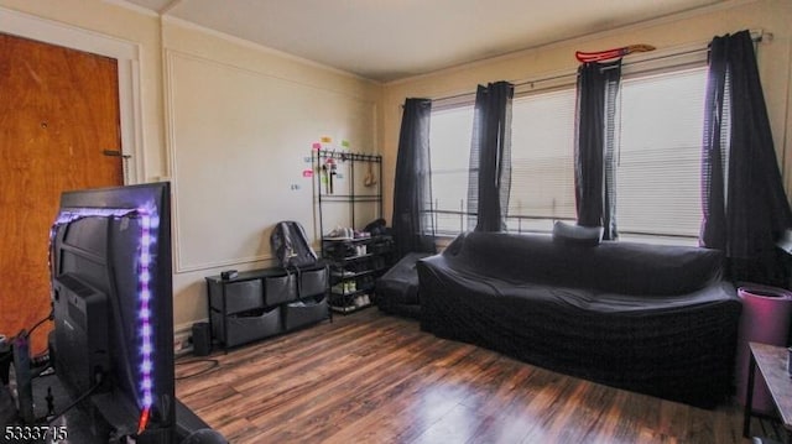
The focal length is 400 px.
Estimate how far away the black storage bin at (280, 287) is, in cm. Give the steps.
Edges: (264, 289), (296, 289)
True span ~ 27.9 cm
Span in the image = 296 - 264 = 32 px
Distance from the camera = focal length * true span / span in the image = 400 * 27.9 / 32 = 348.8 cm
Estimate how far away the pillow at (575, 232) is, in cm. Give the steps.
Edges: (552, 231), (602, 238)
True span ~ 40.6 cm
Span in the image = sqrt((602 - 552)**2 + (238 - 231)**2) = 50 px
Distance from the camera = focal length * true span / span in the image = 400 * 40.6 / 50 = 324.8 cm
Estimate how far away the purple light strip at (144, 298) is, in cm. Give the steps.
Edges: (152, 199), (143, 410)
True span ~ 34.4 cm
Span in the image = sqrt((152 - 143)**2 + (410 - 199)**2) = 211 px
Distance from the camera = focal length * true span / span in the image = 400 * 34.4 / 211 = 65.2 cm
